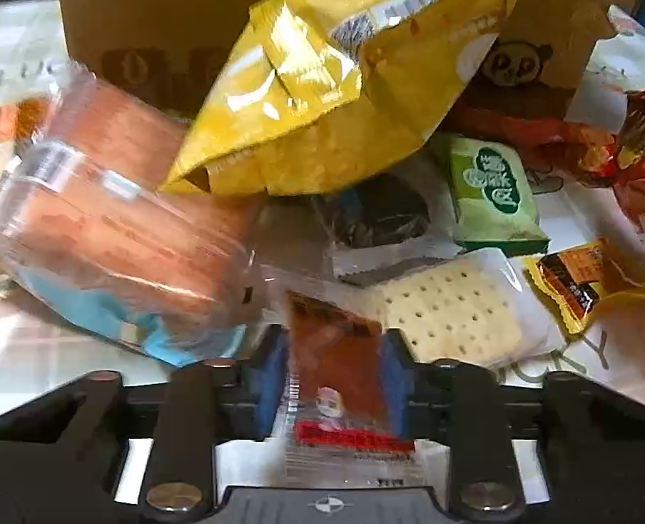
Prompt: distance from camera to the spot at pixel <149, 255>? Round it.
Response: The depth is 17 cm.

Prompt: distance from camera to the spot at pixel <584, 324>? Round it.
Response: The depth is 22 cm.

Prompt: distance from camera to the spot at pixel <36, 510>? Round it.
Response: The depth is 6 cm.

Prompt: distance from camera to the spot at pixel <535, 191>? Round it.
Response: The depth is 28 cm.

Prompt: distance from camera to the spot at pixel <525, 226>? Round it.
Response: The depth is 24 cm.

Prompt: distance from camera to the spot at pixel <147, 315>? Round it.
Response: The depth is 18 cm.

